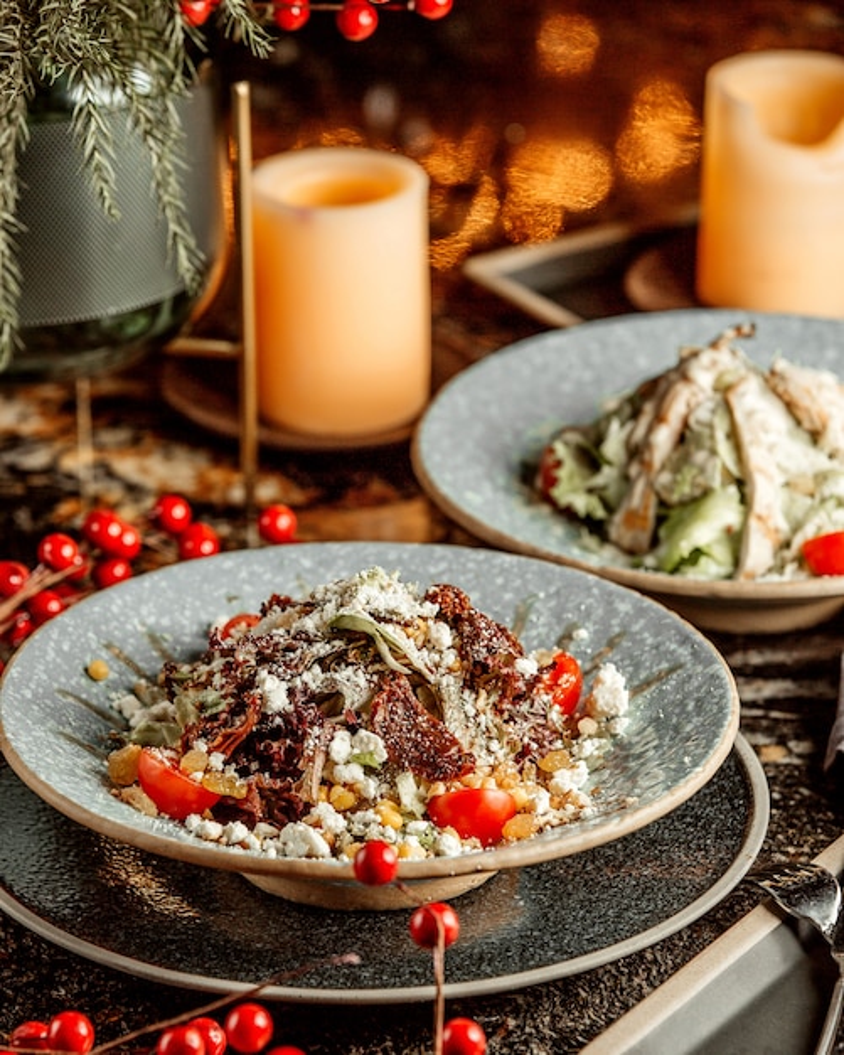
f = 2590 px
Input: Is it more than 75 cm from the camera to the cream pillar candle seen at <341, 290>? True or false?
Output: true
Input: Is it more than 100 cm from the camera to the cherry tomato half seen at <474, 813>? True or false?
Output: false
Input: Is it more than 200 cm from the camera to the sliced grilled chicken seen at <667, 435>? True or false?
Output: false
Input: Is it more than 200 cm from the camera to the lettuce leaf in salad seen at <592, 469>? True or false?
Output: false
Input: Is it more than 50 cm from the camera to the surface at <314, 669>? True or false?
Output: true
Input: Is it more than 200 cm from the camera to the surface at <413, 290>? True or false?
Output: false
